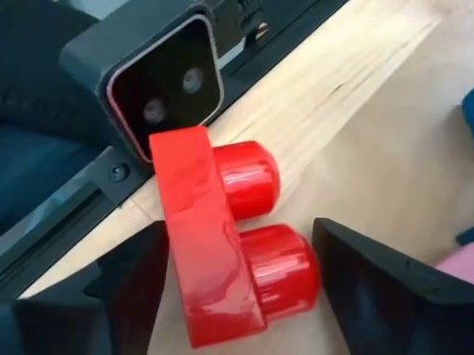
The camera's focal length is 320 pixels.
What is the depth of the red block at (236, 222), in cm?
9.3
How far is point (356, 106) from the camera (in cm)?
13.5
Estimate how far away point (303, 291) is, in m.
0.09
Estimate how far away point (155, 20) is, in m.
0.10
